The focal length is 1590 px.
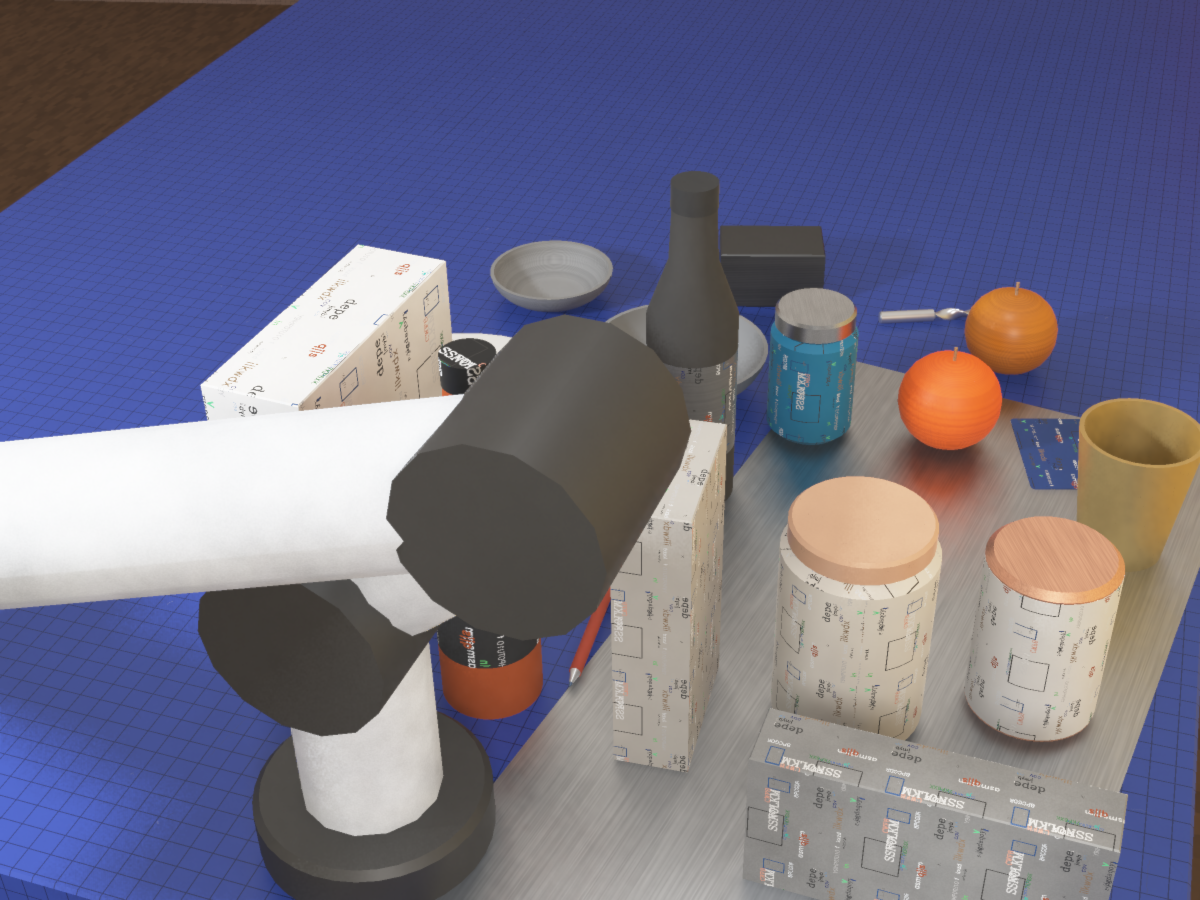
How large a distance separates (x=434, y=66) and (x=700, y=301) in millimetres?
858

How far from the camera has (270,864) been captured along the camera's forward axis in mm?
817

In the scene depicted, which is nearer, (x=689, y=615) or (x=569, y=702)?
(x=689, y=615)

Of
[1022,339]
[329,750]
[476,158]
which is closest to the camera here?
[329,750]

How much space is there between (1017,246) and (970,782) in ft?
2.413

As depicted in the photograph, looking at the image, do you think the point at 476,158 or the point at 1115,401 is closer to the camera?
the point at 1115,401

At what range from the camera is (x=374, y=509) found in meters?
0.647

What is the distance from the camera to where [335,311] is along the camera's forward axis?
2.974ft

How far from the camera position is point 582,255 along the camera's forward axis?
134.7 centimetres

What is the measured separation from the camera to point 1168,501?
38.61 inches

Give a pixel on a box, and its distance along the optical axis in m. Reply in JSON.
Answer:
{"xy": [671, 613], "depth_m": 0.820}

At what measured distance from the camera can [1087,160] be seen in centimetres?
152.3

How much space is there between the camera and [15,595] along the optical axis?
2.253ft

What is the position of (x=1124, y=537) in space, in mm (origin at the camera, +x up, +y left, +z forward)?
(-55, -330, 1001)

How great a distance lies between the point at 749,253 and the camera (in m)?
1.281

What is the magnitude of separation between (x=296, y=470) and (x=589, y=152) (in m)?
0.961

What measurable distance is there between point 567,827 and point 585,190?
0.776 meters

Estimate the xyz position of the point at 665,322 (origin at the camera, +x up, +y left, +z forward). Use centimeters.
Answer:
(8.1, -4.1, 100.5)
